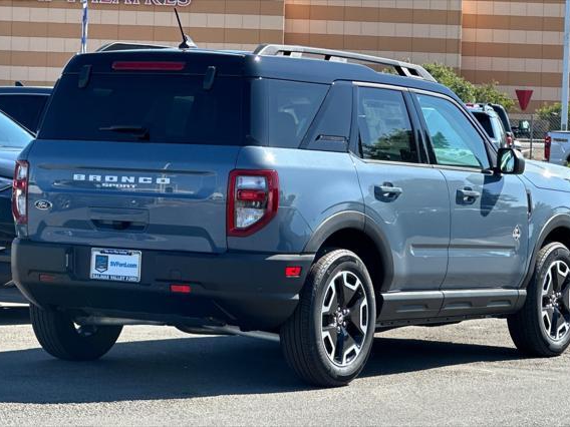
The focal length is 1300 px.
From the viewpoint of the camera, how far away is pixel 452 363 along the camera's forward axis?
9.26m

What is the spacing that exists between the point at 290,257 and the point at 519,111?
5980cm

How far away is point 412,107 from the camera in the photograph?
28.4ft

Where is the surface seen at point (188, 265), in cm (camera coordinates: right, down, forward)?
(-55, 29, 733)

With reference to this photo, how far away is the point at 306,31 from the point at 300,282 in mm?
61502

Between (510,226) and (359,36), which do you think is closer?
(510,226)

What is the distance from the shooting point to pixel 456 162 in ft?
29.4

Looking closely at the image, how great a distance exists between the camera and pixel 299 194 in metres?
7.43

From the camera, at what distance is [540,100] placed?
6866cm

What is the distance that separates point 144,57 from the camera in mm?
7862

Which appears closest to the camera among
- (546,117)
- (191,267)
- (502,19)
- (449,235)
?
(191,267)

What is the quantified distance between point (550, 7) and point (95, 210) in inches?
2552

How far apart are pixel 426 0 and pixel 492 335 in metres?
58.5

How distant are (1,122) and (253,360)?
12.4 ft

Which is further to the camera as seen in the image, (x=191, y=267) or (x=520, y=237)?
(x=520, y=237)

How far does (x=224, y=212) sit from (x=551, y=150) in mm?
29331

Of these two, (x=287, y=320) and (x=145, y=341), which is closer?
(x=287, y=320)

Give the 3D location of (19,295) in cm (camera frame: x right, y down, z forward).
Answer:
(-246, 76, 1203)

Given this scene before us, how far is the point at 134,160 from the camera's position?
24.8 feet

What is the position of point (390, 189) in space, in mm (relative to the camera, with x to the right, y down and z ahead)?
(665, -148, 8144)

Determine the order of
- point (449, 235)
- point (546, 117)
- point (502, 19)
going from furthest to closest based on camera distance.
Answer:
point (502, 19) → point (546, 117) → point (449, 235)

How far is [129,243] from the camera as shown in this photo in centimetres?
749

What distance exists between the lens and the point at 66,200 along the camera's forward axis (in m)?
7.70
